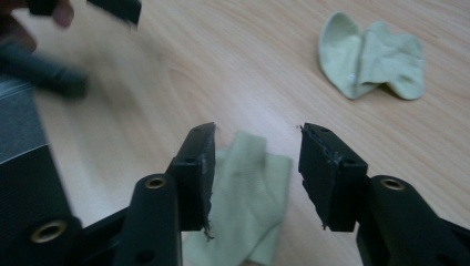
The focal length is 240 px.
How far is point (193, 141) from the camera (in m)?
0.088
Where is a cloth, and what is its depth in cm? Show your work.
Location: (370, 58)
Endpoints: (319, 54), (421, 56)
Apparent size = √((421 − 319)² + (56 − 54)²) = 102 px
Real size ≈ 10.4 cm
Distance from the camera = focal length × real size ÷ apparent size = 240 × 10.4 ÷ 102 = 24.5 cm
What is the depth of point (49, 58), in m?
0.253
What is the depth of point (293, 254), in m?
0.162
